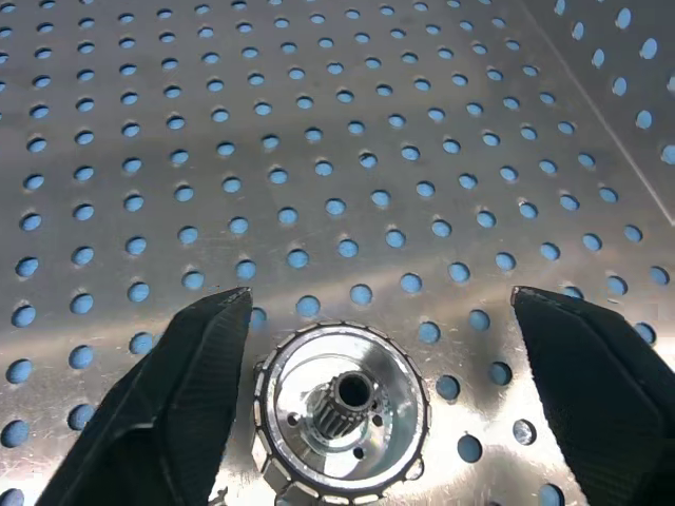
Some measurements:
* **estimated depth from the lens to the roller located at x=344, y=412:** 9 centimetres
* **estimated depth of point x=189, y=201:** 14 centimetres
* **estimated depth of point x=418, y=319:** 13 centimetres
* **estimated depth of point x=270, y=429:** 9 centimetres
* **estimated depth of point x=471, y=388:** 12 centimetres
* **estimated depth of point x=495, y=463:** 11 centimetres
